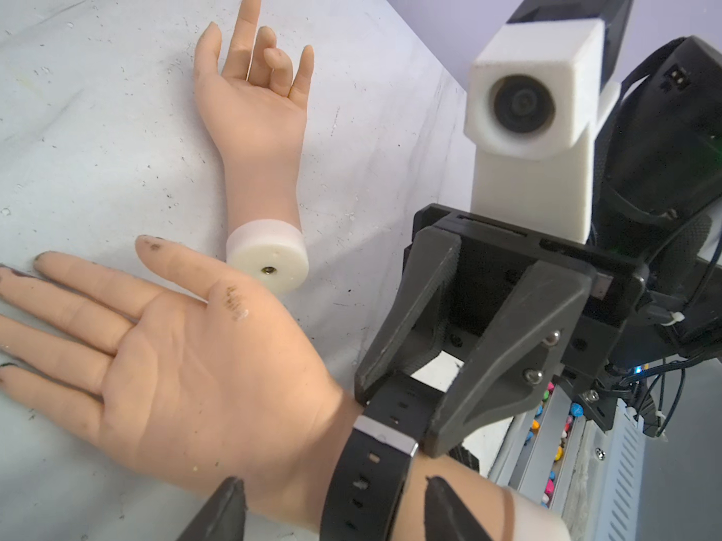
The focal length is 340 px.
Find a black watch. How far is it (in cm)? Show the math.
Pixel: (368, 479)
Opposite edges: (332, 476), (401, 495)
Size in the image = sqrt((401 - 332)^2 + (495 - 476)^2) = 72 px
Physical size ≈ 2.2 cm
Depth = focal length * physical size / size in the image = 340 * 2.2 / 72 = 10.4 cm
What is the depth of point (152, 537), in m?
0.15
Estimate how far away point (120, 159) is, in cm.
22.4
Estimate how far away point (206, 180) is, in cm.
24.8
